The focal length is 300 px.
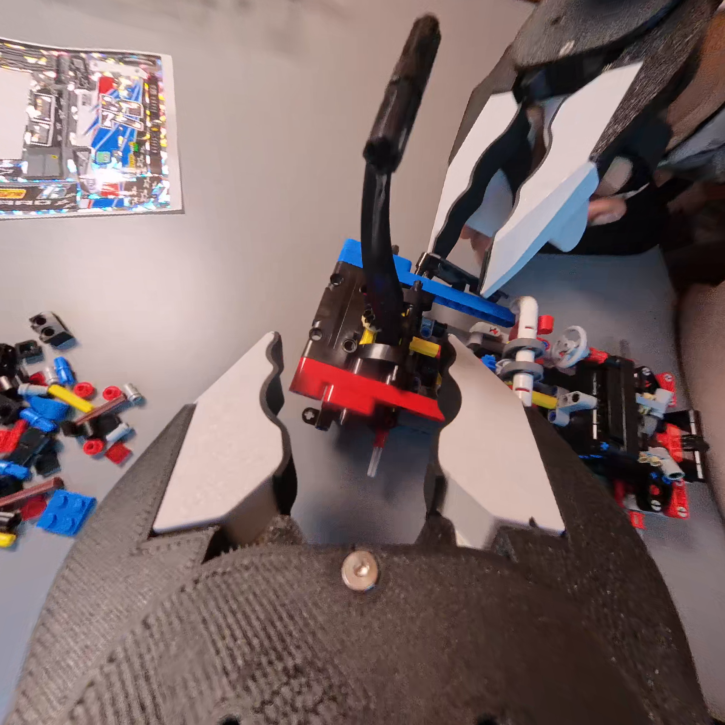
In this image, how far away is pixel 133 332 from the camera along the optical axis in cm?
17.5

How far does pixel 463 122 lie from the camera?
17.6 cm

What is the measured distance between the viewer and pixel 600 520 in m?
0.061

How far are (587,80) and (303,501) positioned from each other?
246 millimetres

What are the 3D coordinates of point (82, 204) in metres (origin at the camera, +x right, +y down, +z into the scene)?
(-0.180, -0.101, 0.195)

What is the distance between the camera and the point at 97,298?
178mm

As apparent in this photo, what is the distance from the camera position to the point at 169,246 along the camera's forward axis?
0.196m

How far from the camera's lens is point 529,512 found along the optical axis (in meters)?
0.063

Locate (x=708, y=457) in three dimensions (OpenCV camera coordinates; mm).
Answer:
(240, 66, 211)

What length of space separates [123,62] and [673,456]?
47.3 centimetres

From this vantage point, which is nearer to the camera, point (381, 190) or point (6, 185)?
point (381, 190)

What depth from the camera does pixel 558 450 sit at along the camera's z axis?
0.076 metres

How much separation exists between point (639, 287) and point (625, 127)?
19.5 cm

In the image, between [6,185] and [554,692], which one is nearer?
[554,692]

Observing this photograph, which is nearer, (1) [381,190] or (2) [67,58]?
(1) [381,190]

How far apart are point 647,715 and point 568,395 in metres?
0.155

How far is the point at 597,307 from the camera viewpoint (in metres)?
0.243
